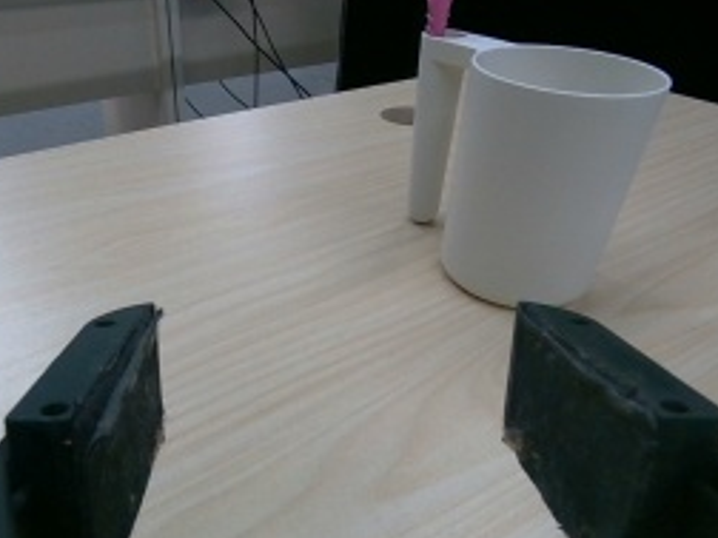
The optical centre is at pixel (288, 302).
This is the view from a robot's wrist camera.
### Where would the cup be in the camera's coordinate system (x right, y down, z forward)? Give x, y, z in inches.
3.8, -2.7, 8.8

